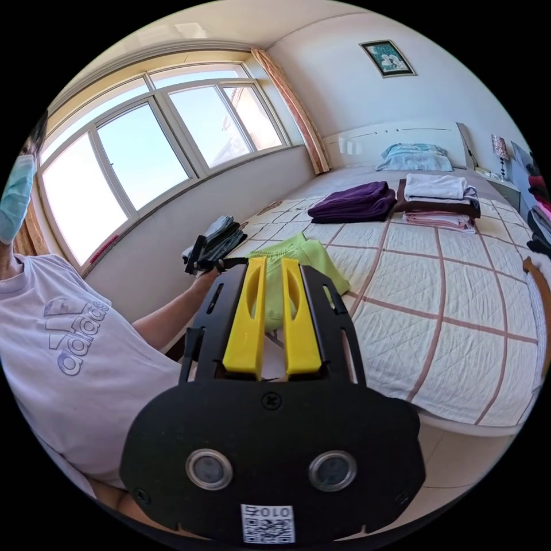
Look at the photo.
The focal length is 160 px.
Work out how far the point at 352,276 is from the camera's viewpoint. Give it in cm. 40.3 cm
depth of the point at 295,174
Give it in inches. 67.3 in
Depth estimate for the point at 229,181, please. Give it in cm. 126.8 cm
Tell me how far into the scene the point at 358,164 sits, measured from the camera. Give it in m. 1.657 m
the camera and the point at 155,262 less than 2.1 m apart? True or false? true
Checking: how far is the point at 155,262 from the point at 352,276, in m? 1.323 m
